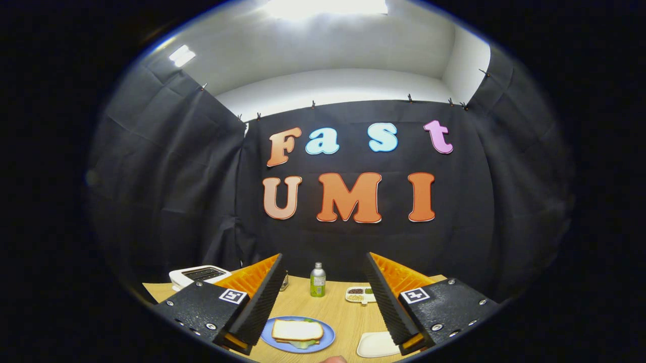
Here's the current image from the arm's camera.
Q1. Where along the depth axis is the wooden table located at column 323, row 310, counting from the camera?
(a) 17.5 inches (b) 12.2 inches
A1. a

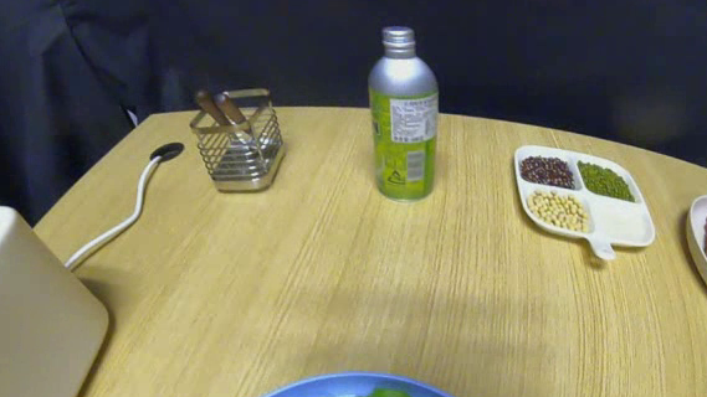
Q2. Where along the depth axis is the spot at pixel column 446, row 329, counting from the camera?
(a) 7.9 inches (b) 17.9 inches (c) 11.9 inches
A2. c

